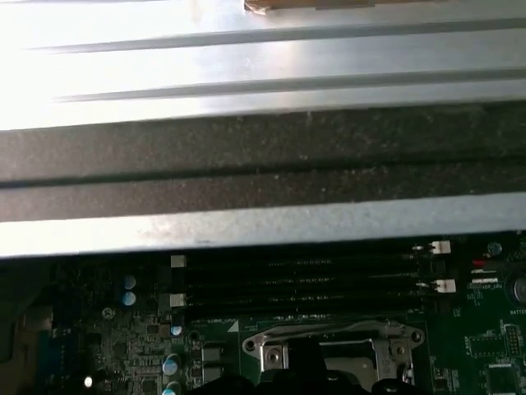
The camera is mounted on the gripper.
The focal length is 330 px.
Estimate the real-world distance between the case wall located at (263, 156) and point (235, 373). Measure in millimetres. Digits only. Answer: 172
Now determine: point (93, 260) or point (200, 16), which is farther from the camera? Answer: point (200, 16)
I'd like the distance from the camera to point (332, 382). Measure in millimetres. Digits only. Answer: 95
